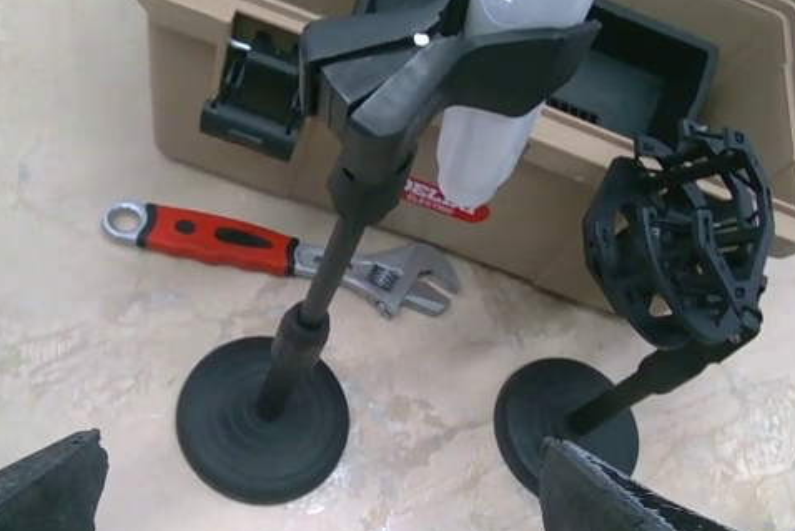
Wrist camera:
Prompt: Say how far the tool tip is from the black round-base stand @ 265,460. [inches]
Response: approximately 11.7 in

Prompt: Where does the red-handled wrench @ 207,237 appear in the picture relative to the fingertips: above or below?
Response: above

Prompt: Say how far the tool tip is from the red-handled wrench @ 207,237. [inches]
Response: approximately 14.5 in

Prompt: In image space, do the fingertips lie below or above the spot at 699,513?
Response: above

